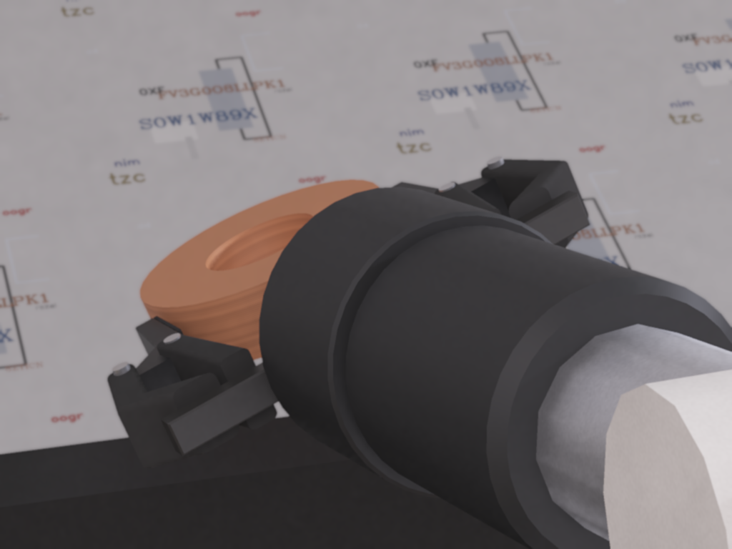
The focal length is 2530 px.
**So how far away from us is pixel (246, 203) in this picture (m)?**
2.33 m from the camera.

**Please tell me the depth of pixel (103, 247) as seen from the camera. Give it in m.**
Pixel (103, 247) sits about 2.27 m away.

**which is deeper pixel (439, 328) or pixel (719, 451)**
Pixel (439, 328) lies farther out.

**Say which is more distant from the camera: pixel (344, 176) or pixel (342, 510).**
Pixel (344, 176) is the farther one.

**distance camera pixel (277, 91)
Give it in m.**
About 2.47 m.

